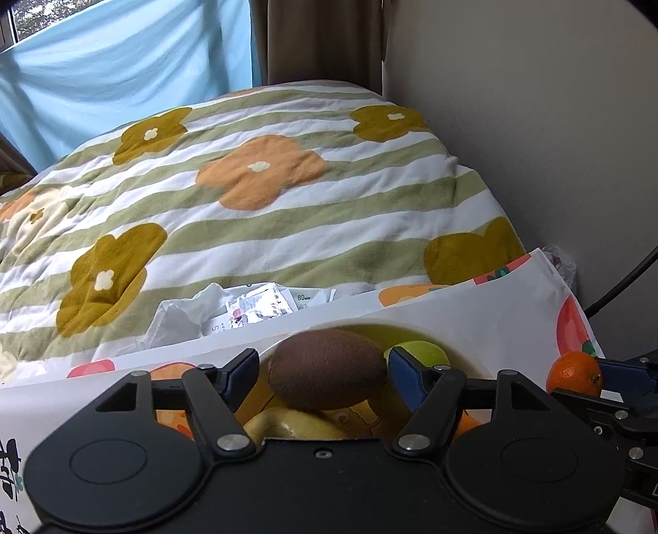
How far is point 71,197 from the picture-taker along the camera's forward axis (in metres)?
0.635

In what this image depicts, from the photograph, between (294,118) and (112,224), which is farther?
(294,118)

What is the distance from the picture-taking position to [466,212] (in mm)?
543

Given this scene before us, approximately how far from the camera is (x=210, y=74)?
3.368ft

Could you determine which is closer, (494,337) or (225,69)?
(494,337)

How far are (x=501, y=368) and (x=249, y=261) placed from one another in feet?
1.341

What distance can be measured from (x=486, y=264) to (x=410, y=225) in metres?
0.155

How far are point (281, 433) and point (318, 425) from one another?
18 mm

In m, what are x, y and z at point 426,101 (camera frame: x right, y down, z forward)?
(0.358, -0.644, 0.892)

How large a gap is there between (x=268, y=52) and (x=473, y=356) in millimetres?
1239

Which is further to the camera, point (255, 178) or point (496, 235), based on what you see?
point (255, 178)

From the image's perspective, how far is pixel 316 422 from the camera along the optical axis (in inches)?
5.41

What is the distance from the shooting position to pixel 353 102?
85.3cm

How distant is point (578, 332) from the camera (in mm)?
200

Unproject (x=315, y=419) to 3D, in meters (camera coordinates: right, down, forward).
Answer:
(-0.004, 0.065, 0.140)

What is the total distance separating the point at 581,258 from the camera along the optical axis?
21.21 inches

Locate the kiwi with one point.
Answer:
(327, 370)

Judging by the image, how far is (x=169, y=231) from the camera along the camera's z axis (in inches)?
21.33
